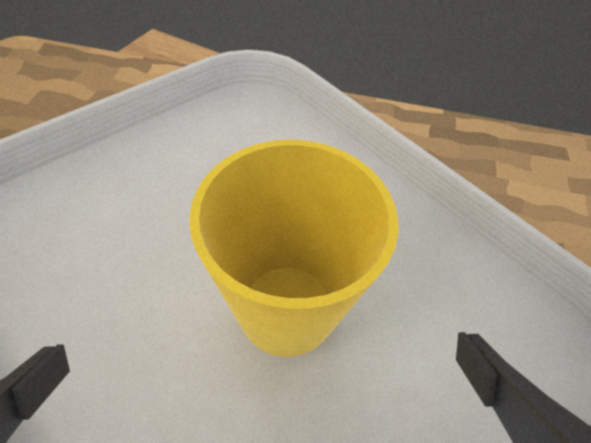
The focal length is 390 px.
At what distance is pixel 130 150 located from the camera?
241 mm

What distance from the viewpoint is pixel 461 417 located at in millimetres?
162

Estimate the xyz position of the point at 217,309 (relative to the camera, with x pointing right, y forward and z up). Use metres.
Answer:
(-0.037, 0.184, -0.042)

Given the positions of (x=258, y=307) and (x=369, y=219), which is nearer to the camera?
(x=258, y=307)

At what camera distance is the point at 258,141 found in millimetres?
252

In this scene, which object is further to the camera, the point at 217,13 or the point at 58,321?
the point at 217,13

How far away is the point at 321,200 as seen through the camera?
0.513ft

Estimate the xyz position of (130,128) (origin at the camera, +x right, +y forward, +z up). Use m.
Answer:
(-0.108, 0.253, 0.061)

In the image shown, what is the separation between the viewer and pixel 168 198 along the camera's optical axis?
8.69 inches

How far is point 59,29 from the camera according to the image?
1490 millimetres

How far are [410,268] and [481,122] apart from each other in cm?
14.4

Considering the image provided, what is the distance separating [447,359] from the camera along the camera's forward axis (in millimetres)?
176

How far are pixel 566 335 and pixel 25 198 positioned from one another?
291mm

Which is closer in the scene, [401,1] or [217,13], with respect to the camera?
[217,13]

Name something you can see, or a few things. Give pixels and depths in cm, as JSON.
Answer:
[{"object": "tray", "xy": [176, 331], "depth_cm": 17.7}, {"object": "cup", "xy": [292, 239], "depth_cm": 17.8}]

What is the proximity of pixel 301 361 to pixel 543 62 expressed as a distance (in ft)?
5.92

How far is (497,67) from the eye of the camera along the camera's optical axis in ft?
4.88

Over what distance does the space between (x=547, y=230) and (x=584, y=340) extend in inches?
2.59
